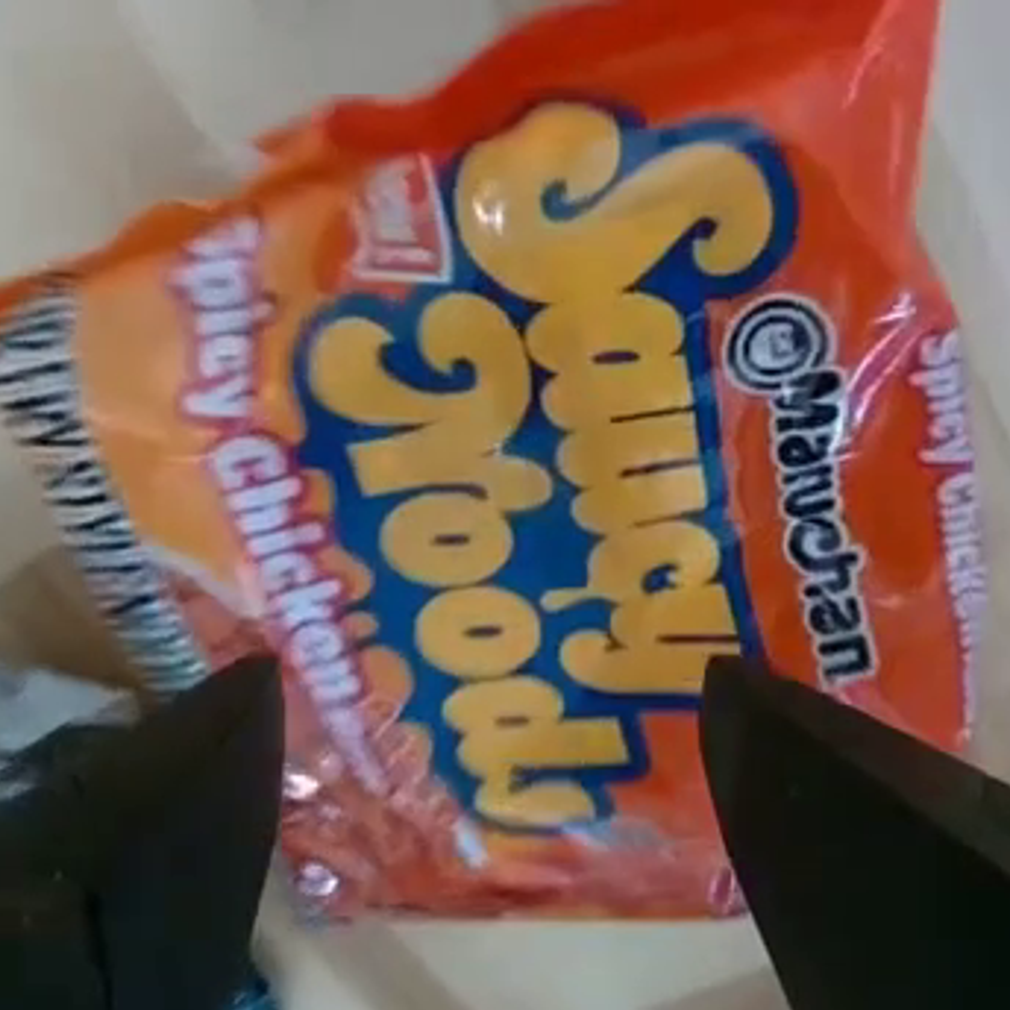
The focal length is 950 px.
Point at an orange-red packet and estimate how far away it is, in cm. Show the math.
Pixel: (488, 409)
Opposite edges: (54, 507), (967, 432)
Size in pixels = sqrt((967 - 54)**2 + (507 - 432)**2) = 916 px
Physical size ~ 10.8 cm
Distance from the camera = focal length * physical size / size in pixels = 950 * 10.8 / 916 = 11.2 cm
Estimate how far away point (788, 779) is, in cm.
8.5
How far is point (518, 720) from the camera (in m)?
0.12
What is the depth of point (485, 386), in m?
0.10
